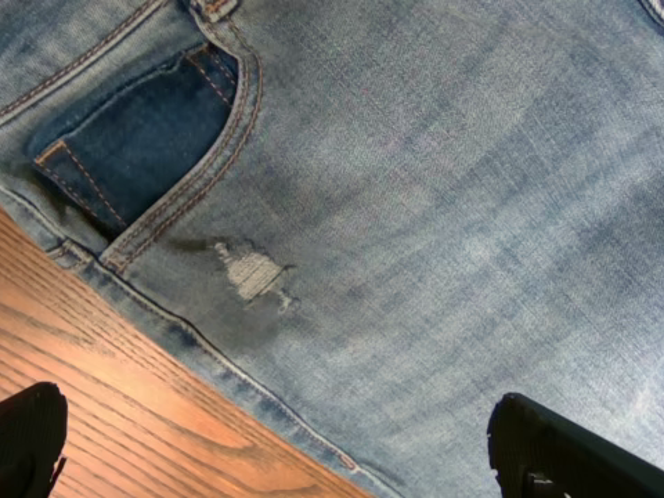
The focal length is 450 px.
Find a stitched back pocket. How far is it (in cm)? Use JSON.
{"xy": [136, 137], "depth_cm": 16.7}
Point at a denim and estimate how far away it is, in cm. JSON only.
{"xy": [428, 244], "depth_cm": 18.3}
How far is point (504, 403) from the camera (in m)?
0.091
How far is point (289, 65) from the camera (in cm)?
16.2
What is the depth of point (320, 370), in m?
0.199
